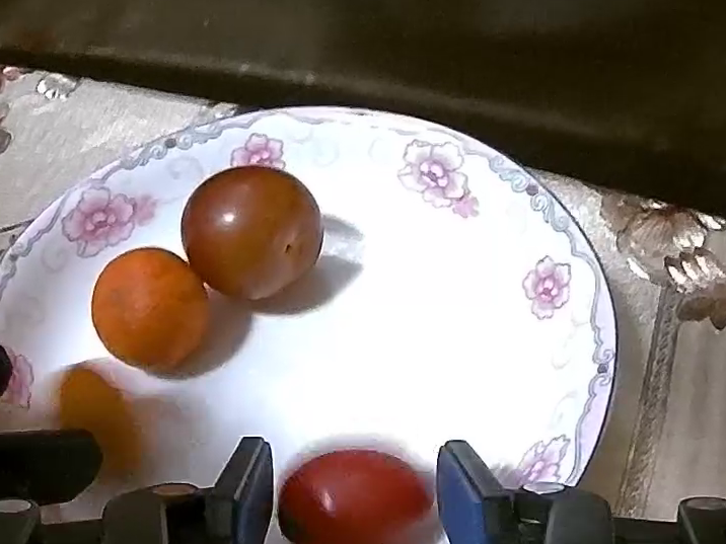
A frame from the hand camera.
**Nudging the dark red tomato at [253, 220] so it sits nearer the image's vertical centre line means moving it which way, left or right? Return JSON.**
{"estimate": "right"}

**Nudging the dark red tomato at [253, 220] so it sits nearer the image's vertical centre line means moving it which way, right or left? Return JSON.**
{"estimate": "right"}

